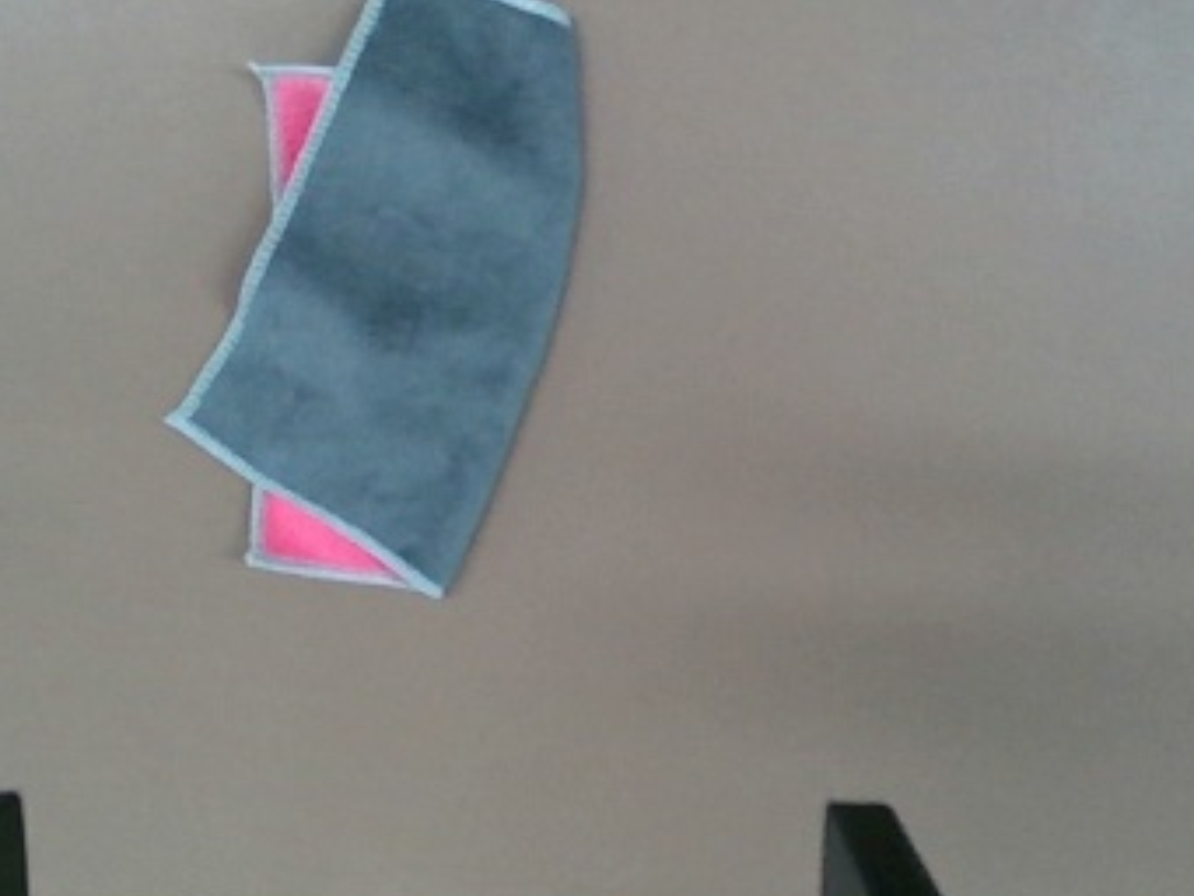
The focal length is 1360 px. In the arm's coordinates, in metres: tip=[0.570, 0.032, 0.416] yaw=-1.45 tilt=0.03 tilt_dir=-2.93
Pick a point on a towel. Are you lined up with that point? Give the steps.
Towel: at (397, 281)
Going straight down, the gripper lands at: (489, 341)
Offset right in the picture ≈ -0.038 m
Offset up in the picture ≈ 0.026 m
Picture right, in the arm's axes = (cos(yaw), sin(yaw)) = (cos(-1.45), sin(-1.45)) = (0.121, -0.993)
Picture up, in the arm's axes = (-sin(yaw), cos(yaw)) = (0.993, 0.121)
Move = offset right × picture right + offset up × picture up = -0.038 × (0.121, -0.993) + 0.026 × (0.993, 0.121) = (0.021, 0.041) m
New position = tip + move = (0.570, 0.032) + (0.021, 0.041) = (0.591, 0.073) m
Length of the move = √(0.021² + 0.041²) = 0.046 m
Lined up (within 0.02 m)? 0.046 ≥ 0.02, so no
